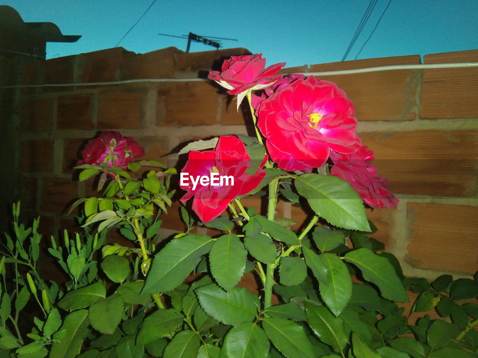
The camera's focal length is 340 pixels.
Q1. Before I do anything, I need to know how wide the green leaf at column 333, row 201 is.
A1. I'd put it at 39 millimeters.

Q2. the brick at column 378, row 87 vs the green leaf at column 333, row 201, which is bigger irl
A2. The brick, I'd say.

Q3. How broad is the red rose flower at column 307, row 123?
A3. Maybe 88 millimeters.

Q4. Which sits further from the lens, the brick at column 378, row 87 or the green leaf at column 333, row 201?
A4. Looks like the brick.

